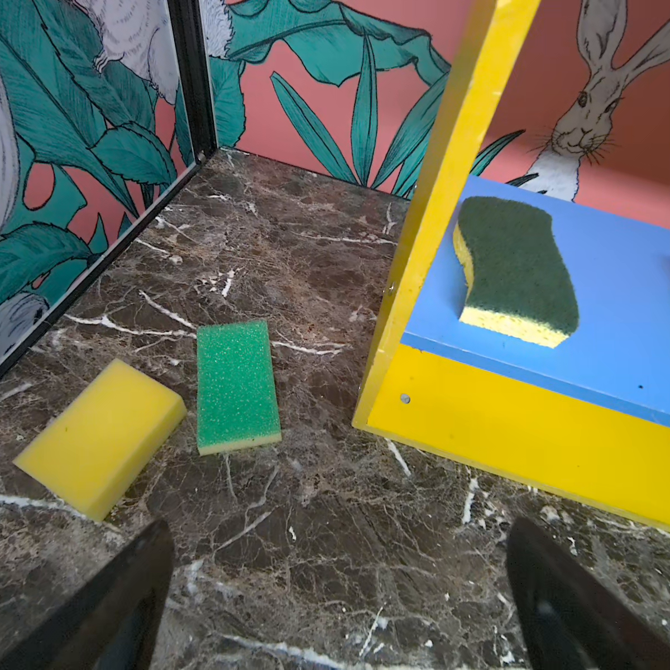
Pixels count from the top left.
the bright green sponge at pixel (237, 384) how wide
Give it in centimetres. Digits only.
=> 7
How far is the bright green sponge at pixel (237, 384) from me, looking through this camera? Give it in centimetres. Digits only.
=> 34
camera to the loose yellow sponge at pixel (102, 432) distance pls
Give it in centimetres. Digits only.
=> 29
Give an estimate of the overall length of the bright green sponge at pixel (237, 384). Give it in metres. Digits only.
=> 0.11
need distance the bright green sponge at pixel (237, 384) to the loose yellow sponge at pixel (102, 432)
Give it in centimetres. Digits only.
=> 11
